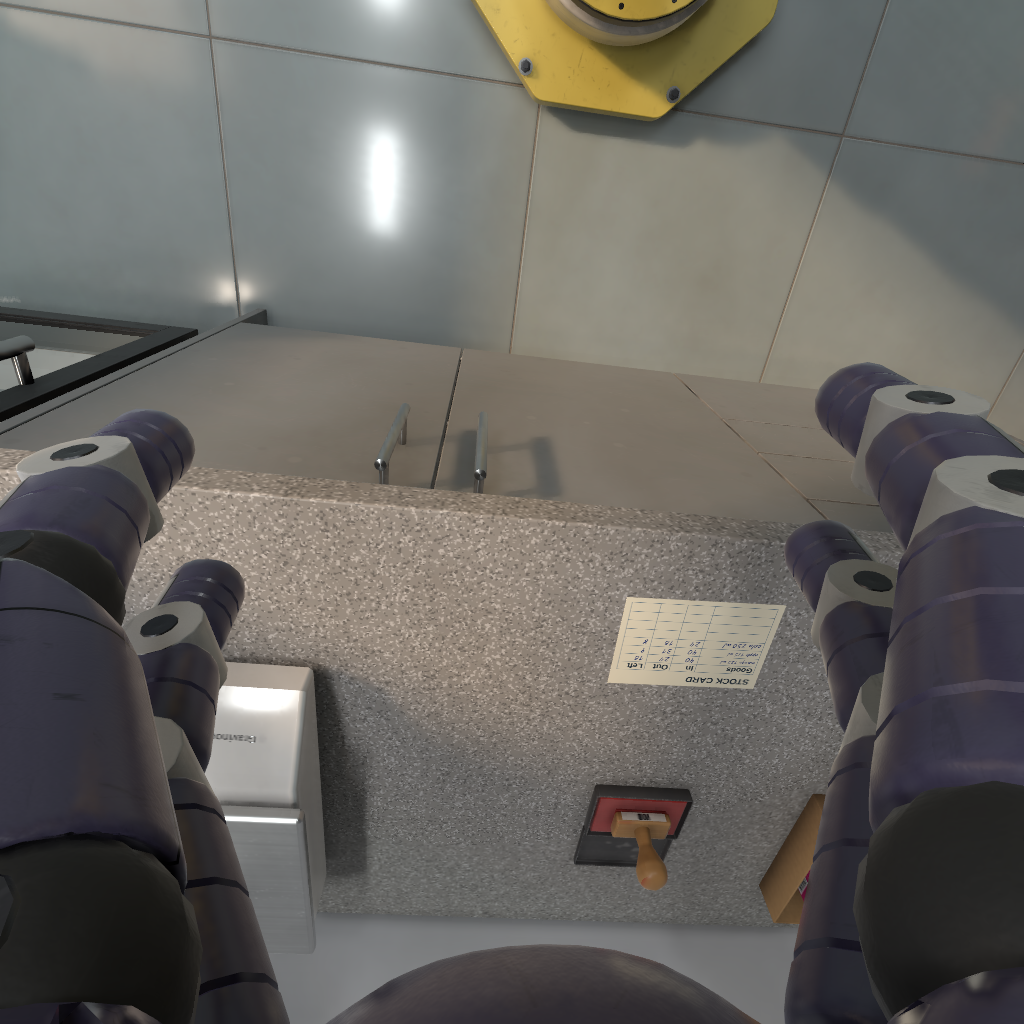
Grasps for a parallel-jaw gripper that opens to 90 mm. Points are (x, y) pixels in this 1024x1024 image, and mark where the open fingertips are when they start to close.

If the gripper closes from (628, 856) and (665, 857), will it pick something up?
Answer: Yes

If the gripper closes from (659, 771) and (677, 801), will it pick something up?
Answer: No

